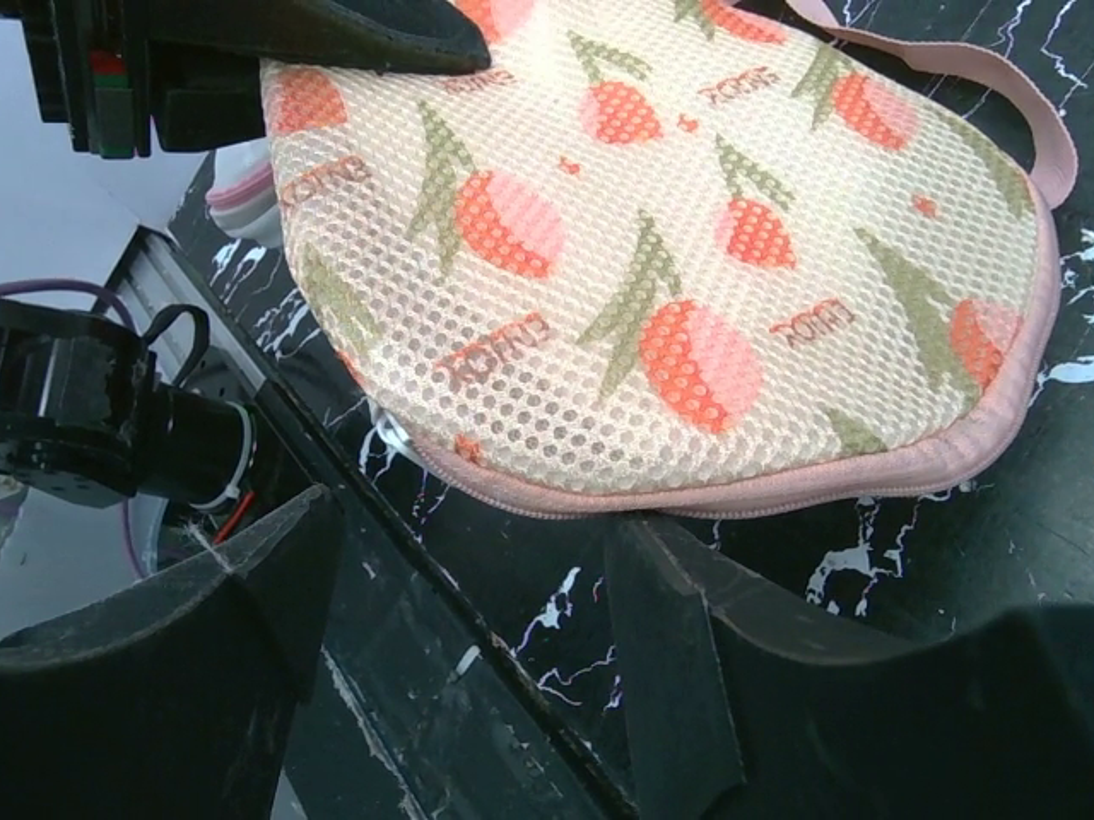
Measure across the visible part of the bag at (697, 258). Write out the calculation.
True size ≈ 16.4 cm
Edges: (288, 258), (1057, 258)
Apparent size = 1057 - 288 = 769 px
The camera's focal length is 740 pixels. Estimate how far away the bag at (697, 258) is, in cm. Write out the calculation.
Distance = focal length · true size / apparent size = 740 · 16.4 / 769 = 15.8 cm
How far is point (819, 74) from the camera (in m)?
0.184
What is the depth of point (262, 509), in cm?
42.2
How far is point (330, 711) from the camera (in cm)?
34.3
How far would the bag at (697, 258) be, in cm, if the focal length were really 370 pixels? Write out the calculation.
Distance = focal length · true size / apparent size = 370 · 16.4 / 769 = 7.9 cm
